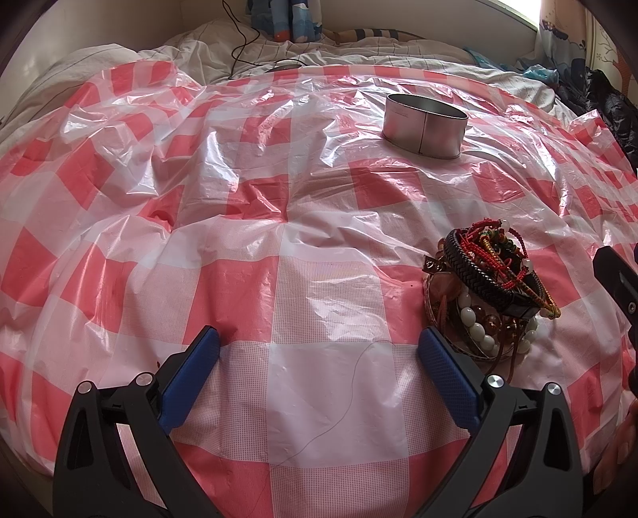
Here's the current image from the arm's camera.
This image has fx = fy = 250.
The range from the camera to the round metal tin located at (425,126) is 20.1 centimeters.
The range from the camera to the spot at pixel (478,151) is 22.8 centimeters.
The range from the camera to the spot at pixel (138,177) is 20.8 centimeters.
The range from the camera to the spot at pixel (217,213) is 19.3 centimeters.
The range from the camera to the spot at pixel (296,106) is 28.0 centimeters.
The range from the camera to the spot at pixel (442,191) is 17.6 centimeters.
